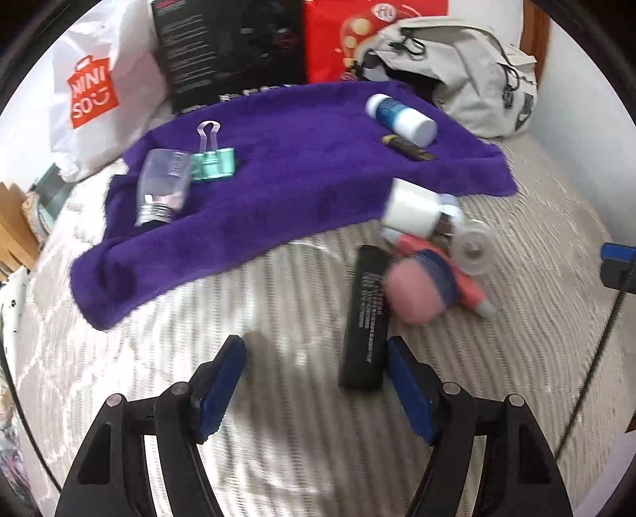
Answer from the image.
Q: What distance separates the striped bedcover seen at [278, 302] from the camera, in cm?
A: 13.4 cm
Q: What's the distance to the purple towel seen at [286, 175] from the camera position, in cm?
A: 18.4 cm
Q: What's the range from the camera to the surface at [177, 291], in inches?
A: 5.5 in
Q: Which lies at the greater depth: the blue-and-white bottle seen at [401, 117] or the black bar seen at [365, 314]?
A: the blue-and-white bottle
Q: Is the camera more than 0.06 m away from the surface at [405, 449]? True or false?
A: true
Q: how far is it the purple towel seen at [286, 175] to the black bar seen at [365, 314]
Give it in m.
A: 0.130 m
